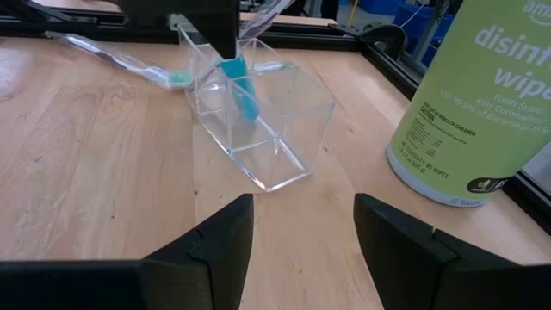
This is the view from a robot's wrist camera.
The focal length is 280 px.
Measuring x from the photo's centre, increasing to the right, is the tall green wipes container @ (473, 132)'s horizontal error negative or positive?
=> positive
Does dragging the tall green wipes container @ (473, 132) rightward take it away from the middle of the image?
=> yes
